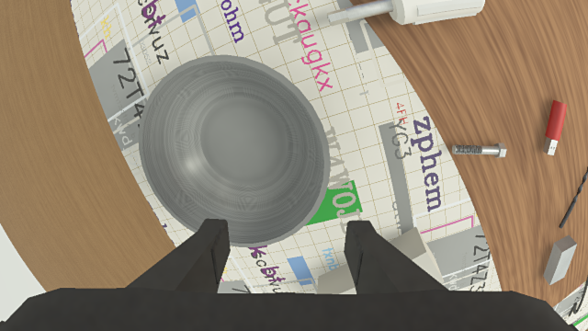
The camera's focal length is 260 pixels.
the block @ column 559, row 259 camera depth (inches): 6.1
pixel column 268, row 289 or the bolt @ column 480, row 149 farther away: pixel column 268, row 289
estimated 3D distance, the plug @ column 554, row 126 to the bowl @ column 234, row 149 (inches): 9.0
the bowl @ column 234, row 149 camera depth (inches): 6.6
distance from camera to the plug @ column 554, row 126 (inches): 4.8
